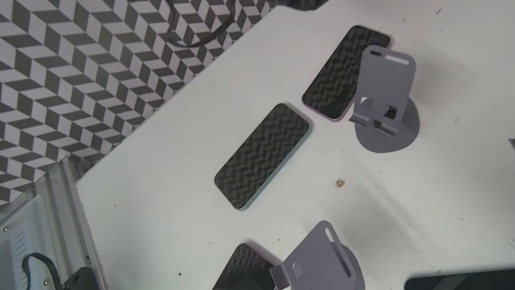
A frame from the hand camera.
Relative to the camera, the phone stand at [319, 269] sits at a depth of 26.4 cm.
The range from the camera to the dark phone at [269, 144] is 43.1 cm.
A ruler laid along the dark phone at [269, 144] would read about 15.0 cm.
